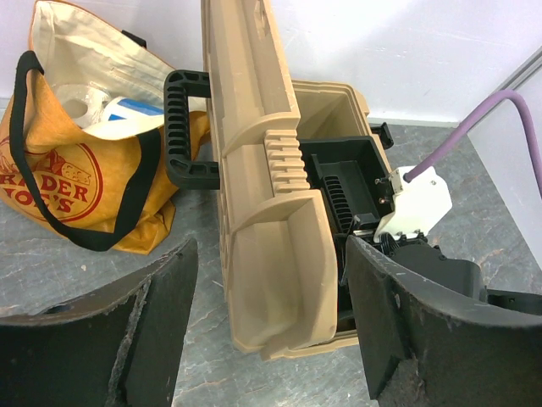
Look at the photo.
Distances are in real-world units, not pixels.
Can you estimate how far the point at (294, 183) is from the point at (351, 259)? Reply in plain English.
The point at (351, 259) and the point at (294, 183) are 2.5 inches apart.
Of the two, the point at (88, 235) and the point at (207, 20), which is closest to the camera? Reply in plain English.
Checking the point at (88, 235) against the point at (207, 20), the one with less depth is the point at (207, 20).
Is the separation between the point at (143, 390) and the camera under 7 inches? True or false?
true
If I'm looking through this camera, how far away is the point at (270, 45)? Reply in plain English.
The point at (270, 45) appears at a camera distance of 8.9 inches.
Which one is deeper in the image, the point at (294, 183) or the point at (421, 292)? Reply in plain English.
Between the point at (421, 292) and the point at (294, 183), the object deeper in the scene is the point at (294, 183).
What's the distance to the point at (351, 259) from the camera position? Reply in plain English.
Relative to the camera, the point at (351, 259) sits at a depth of 5.4 inches.
